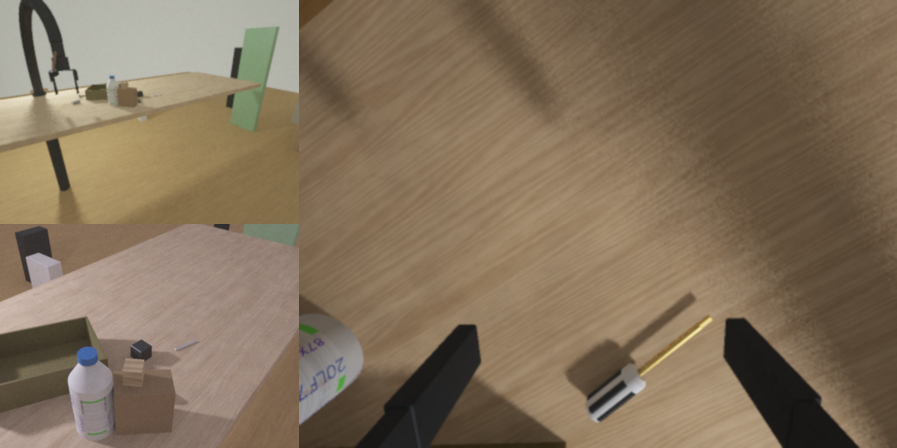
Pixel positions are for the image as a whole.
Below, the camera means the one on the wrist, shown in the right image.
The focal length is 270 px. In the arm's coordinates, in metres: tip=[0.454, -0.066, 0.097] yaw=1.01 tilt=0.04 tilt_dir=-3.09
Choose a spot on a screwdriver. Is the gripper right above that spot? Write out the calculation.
Screwdriver: at (629, 380)
Going straight down, the gripper lands at: (603, 273)
Gap right in the picture ≈ 0.017 m
Gap up in the picture ≈ -0.076 m
Picture right, in the arm's axes = (cos(yaw), sin(yaw)) = (cos(1.01), sin(1.01)) = (0.532, 0.847)
Picture up, in the arm's axes = (-sin(yaw), cos(yaw)) = (-0.847, 0.532)
Move = gap right × picture right + gap up × picture up = 0.017 × (0.532, 0.847) + (-0.076) × (-0.847, 0.532) = (0.073, -0.026) m
Target = tip + move = (0.454, -0.066) + (0.073, -0.026) = (0.527, -0.092) m
Distance to move = √(0.073² + (-0.026)²) = 0.077 m
Lined up (within 0.02 m)? 0.077 ≥ 0.02, so no
